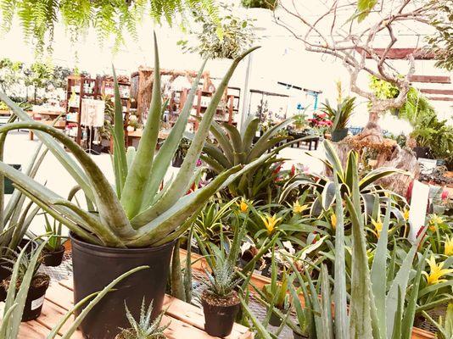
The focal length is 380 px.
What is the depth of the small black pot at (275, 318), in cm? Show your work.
Edge pixels: (275, 312), (275, 326)
Real size ≈ 4.7 cm
Apparent size = 326 − 312 = 14 px
Distance from the camera = focal length × real size ÷ apparent size = 380 × 4.7 ÷ 14 = 127.6 cm
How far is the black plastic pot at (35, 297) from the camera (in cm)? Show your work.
Edge pixels: (43, 273), (28, 321)
Real size ≈ 11.0 cm
Apparent size = √((43 − 28)² + (321 − 273)²) = 50 px
Distance from the camera = focal length × real size ÷ apparent size = 380 × 11.0 ÷ 50 = 83.6 cm
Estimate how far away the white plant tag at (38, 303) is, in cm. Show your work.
Edge pixels: (44, 295), (31, 309)
Real size ≈ 4.3 cm
Apparent size = √((44 − 31)² + (309 − 295)²) = 19 px
Distance from the camera = focal length × real size ÷ apparent size = 380 × 4.3 ÷ 19 = 86.0 cm
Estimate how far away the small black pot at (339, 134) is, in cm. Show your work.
Edge pixels: (331, 134), (347, 134)
Real size ≈ 14.0 cm
Apparent size = 347 − 331 = 16 px
Distance from the camera = focal length × real size ÷ apparent size = 380 × 14.0 ÷ 16 = 332.5 cm
